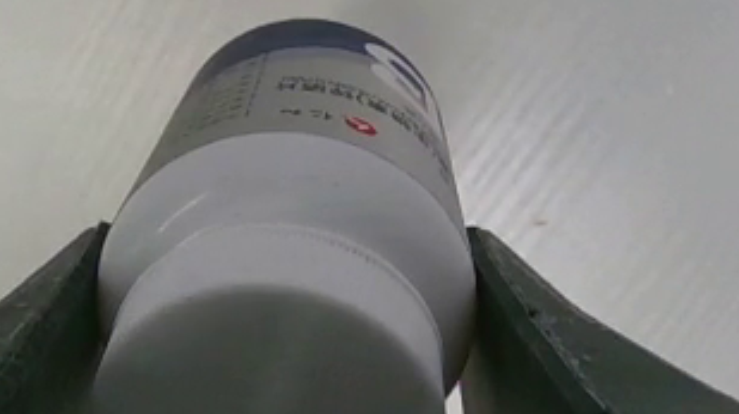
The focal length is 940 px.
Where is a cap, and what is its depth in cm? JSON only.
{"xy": [266, 405], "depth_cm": 9.9}
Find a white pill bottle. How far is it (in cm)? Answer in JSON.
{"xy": [288, 257], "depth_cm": 9.8}
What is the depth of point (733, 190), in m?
0.251
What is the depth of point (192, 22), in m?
0.252
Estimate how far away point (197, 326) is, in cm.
9.6
